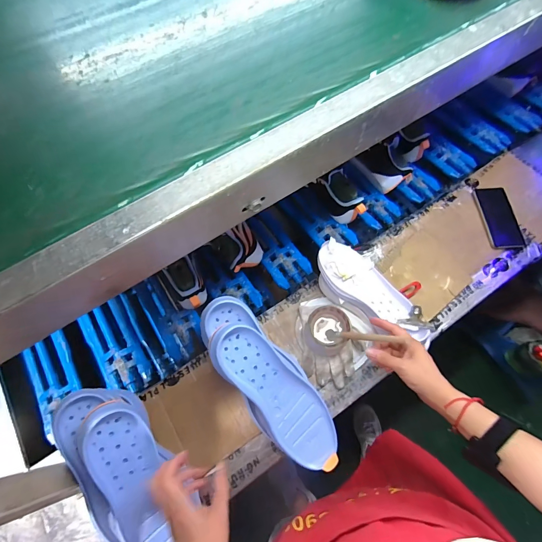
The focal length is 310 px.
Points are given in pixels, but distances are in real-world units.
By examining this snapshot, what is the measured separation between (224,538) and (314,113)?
1.670ft

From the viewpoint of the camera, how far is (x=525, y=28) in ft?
1.421

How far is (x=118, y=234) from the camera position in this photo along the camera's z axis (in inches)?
11.73

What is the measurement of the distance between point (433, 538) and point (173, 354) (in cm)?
52.2

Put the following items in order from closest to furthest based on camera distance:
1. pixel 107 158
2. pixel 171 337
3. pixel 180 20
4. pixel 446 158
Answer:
1. pixel 107 158
2. pixel 180 20
3. pixel 171 337
4. pixel 446 158

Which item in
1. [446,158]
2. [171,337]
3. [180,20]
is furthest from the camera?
[446,158]

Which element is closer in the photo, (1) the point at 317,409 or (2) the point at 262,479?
(1) the point at 317,409

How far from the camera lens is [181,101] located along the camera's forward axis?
0.375m

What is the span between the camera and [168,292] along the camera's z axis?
2.280 ft

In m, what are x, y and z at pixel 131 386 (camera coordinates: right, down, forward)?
(-0.294, 0.242, 0.647)

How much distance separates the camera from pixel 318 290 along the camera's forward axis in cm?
66.3

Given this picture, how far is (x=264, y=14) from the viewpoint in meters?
0.450

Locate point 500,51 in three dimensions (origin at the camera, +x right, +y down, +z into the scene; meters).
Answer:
(0.333, -0.318, 0.447)

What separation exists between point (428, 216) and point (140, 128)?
64.5cm

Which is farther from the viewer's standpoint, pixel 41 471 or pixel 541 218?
pixel 541 218

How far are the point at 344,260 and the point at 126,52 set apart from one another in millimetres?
479

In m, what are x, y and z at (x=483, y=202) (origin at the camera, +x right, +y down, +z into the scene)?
(0.503, -0.162, 0.730)

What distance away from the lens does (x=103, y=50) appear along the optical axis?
0.426 meters

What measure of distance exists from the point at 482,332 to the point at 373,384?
39.02 inches

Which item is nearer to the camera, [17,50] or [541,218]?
[17,50]

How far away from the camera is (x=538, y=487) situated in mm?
332

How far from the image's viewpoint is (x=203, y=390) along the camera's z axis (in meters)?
0.594

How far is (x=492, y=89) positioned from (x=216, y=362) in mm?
1117
